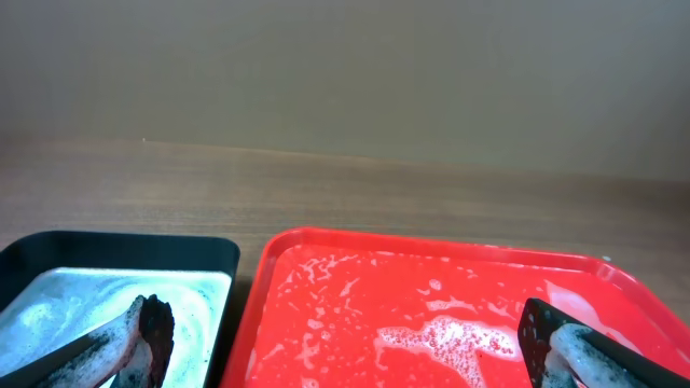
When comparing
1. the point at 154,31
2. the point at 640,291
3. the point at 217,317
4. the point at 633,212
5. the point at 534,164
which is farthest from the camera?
the point at 534,164

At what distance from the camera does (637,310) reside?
0.357m

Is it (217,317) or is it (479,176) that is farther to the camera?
(479,176)

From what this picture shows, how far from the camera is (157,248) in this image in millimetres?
316

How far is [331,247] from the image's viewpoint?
0.388 meters

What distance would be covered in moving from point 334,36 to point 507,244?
1.227 feet

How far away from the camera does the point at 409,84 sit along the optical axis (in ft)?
1.837

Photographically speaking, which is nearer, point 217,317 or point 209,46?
point 217,317

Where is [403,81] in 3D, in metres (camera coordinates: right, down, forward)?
(0.093, -0.181, 0.556)

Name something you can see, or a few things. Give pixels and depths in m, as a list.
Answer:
- red tray (325, 324): 0.297 m
- metal tray (130, 253): 0.316 m

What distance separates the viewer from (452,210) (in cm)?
49.4

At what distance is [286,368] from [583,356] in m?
0.232

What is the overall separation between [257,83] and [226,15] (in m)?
0.099

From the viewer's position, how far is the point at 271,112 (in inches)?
22.12

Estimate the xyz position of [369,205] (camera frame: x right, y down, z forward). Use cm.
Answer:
(3.3, 1.4, 47.9)

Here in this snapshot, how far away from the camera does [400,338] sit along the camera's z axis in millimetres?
294

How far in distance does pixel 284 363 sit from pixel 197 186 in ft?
0.954

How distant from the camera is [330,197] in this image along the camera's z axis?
0.485 meters
